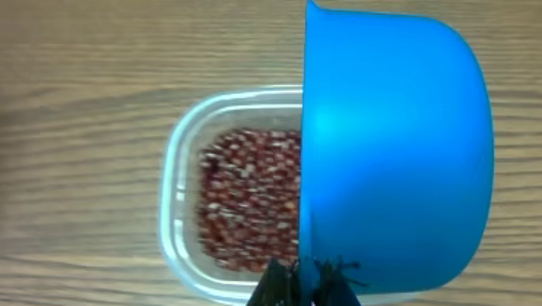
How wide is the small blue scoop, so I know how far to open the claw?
4.5 cm
